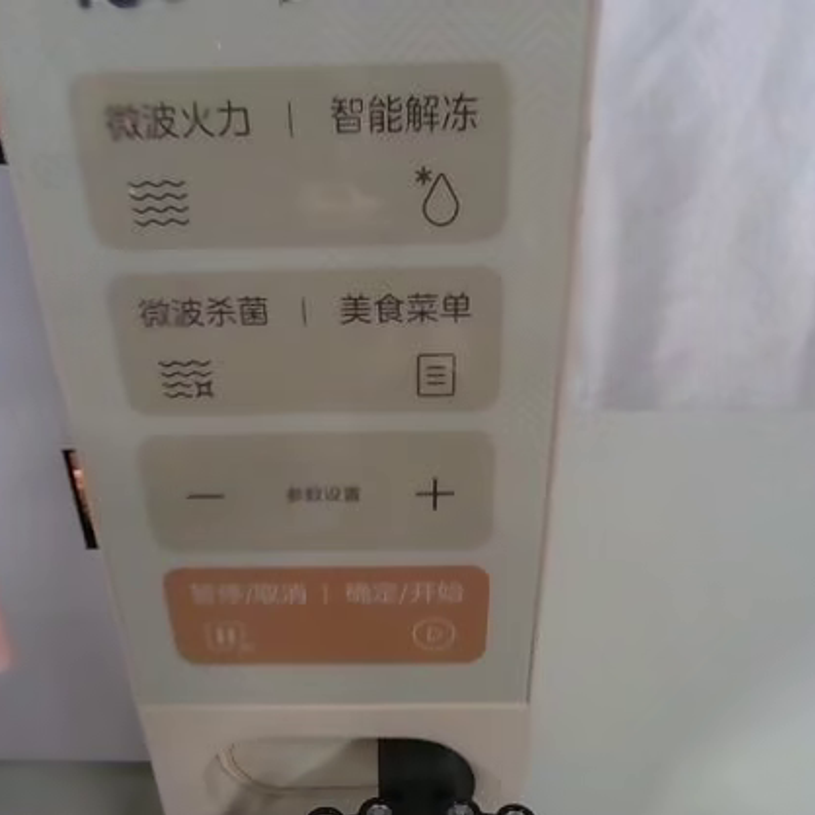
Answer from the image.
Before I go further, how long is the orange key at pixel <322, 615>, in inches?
2.3
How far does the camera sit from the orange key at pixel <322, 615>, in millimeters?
142
